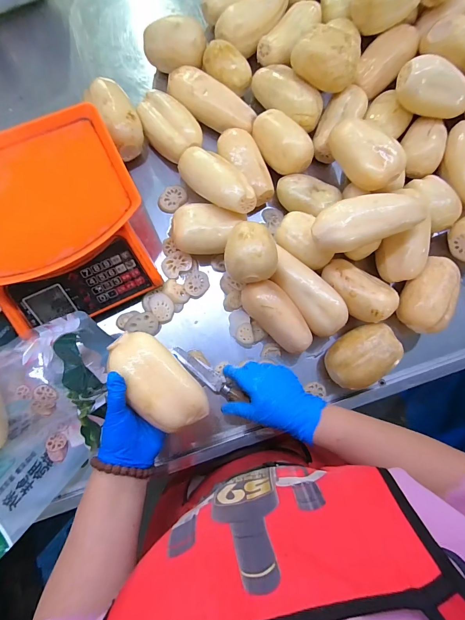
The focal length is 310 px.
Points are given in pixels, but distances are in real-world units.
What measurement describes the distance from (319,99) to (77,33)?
532 millimetres

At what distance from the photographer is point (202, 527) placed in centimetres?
23.7

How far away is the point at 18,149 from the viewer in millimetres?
450

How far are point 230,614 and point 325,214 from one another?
18.31 inches

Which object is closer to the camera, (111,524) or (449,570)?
(449,570)

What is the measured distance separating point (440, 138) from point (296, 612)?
73.0cm

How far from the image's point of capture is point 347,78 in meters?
0.55

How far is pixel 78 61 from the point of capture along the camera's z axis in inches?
24.87

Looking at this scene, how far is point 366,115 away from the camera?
0.60m

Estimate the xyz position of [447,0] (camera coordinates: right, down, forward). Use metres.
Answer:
(0.413, -0.595, 0.588)

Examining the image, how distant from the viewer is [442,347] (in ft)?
1.90

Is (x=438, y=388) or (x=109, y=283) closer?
(x=109, y=283)

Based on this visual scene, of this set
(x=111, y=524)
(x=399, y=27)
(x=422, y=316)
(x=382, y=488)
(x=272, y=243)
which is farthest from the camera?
(x=399, y=27)

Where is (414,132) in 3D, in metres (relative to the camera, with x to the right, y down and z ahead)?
(0.349, -0.340, 0.586)

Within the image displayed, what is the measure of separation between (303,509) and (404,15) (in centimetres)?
85.0

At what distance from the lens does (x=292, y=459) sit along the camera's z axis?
1.491 ft

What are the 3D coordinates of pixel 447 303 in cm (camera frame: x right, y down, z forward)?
(35.4, -1.0, 50.3)

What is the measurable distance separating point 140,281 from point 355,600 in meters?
0.46

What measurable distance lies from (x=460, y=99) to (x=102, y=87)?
25.42 inches

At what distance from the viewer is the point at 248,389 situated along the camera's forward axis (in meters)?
0.45

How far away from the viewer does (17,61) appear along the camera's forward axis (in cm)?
68.6

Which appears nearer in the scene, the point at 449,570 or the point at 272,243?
the point at 449,570

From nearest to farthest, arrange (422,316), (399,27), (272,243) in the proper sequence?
(272,243), (422,316), (399,27)
